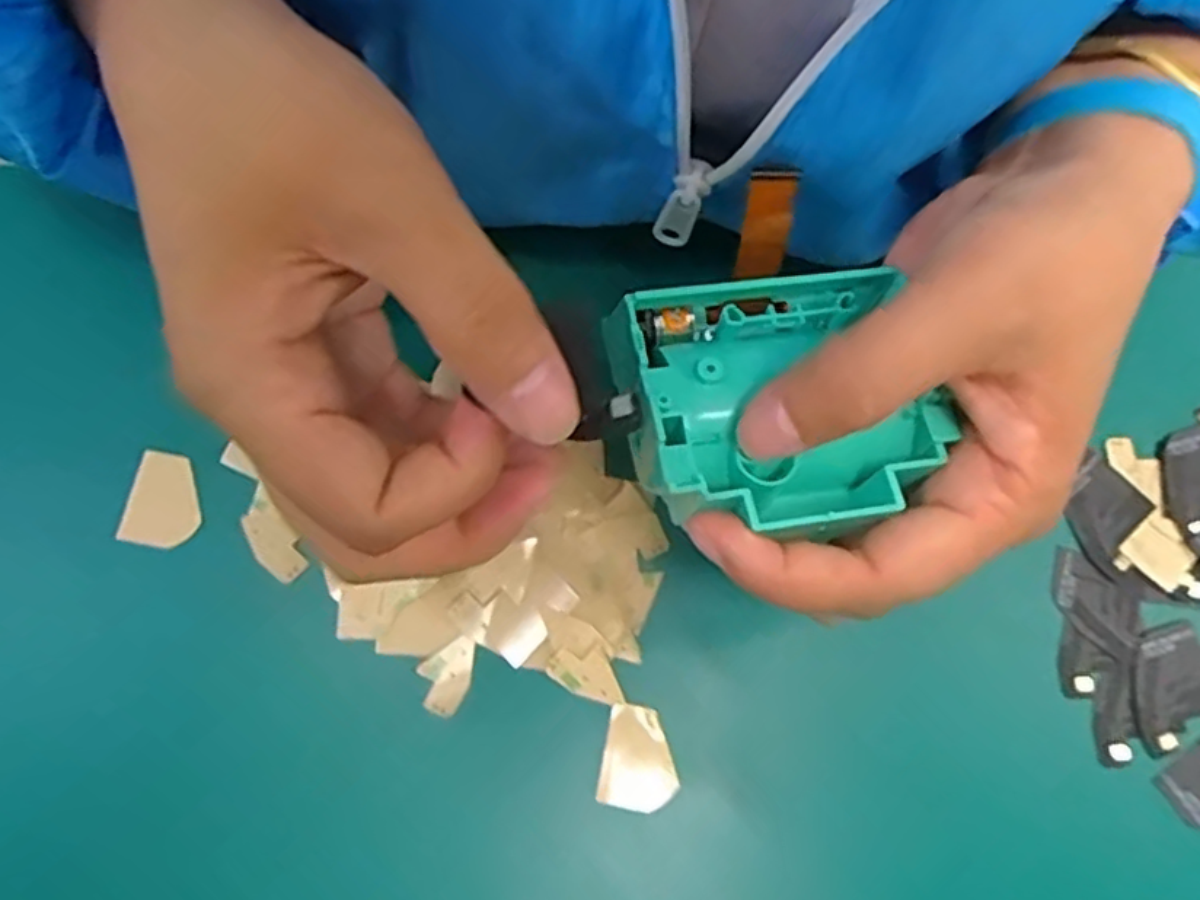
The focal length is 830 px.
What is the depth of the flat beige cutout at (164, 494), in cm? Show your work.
Edge pixels: (156, 450), (156, 549)
Actual span ≈ 3.2 cm
Span in pixels = 549 - 450 = 99 px
Depth = focal length × actual span / span in pixels = 830 × 3.2 / 99 = 26.8 cm
